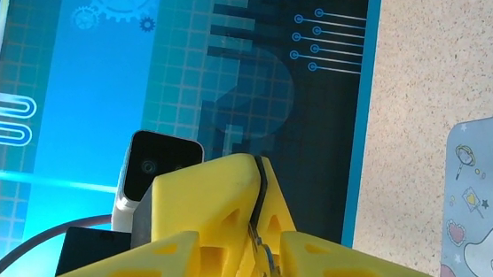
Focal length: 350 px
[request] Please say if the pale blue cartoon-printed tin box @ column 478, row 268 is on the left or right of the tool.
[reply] right
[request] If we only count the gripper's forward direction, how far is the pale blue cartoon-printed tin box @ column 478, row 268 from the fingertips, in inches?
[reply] 3.4
